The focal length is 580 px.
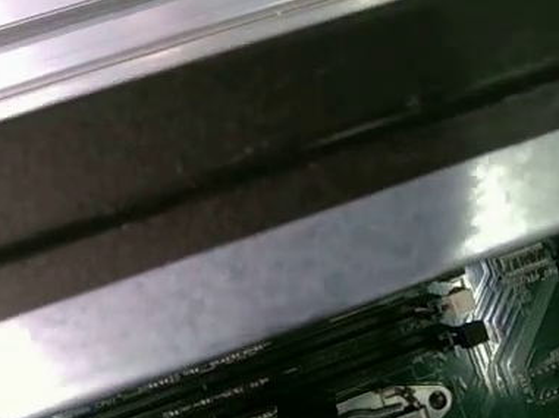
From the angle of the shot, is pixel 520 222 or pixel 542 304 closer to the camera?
pixel 520 222

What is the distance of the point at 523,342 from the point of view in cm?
19.0

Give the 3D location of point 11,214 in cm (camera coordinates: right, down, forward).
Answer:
(-1.6, 0.0, 3.5)

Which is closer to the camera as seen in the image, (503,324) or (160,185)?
(160,185)

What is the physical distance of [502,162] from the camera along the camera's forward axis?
0.130ft

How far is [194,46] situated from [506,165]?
18.7 centimetres

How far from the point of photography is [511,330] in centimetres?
19.0

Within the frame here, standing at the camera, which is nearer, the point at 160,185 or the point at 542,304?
the point at 160,185

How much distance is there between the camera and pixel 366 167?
1.52 inches

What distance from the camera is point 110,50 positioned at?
0.684ft

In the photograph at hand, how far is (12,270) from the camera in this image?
0.118ft

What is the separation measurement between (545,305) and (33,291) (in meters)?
0.188

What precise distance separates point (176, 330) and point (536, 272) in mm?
181

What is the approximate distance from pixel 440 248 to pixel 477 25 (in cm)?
1.5

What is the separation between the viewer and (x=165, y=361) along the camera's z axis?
0.036 metres

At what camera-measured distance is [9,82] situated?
20.5 cm

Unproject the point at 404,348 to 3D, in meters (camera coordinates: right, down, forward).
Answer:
(0.039, 0.044, 0.185)

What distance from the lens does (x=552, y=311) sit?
0.629 ft

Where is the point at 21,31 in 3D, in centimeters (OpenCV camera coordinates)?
(-9.3, -6.4, 20.7)

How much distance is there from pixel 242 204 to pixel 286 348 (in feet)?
0.494
